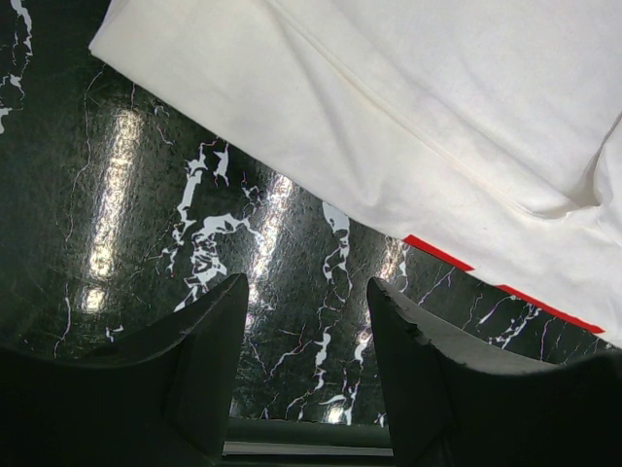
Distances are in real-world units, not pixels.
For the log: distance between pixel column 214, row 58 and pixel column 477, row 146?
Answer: 19.2 centimetres
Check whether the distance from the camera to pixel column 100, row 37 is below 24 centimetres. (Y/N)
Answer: Y
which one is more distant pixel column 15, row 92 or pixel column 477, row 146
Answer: Pixel column 477, row 146
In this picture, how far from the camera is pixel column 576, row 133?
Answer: 30.3 centimetres
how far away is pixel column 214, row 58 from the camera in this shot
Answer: 21.7 centimetres
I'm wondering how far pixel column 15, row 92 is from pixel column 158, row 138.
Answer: 7.3 centimetres
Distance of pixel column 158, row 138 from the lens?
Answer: 22.4 centimetres
